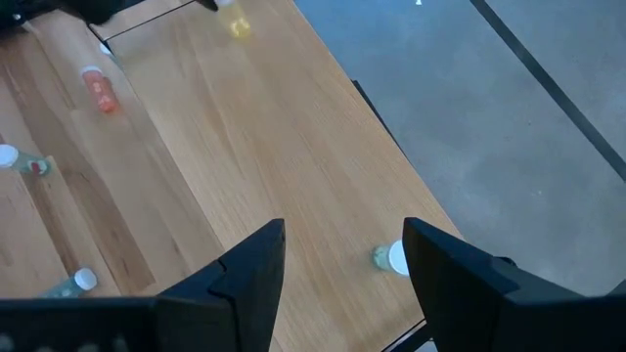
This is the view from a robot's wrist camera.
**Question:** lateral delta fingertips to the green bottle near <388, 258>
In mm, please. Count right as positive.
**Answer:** +41

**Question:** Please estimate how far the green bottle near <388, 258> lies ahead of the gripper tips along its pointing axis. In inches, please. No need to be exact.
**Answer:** 4

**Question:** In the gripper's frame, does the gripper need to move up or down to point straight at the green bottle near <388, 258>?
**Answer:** down

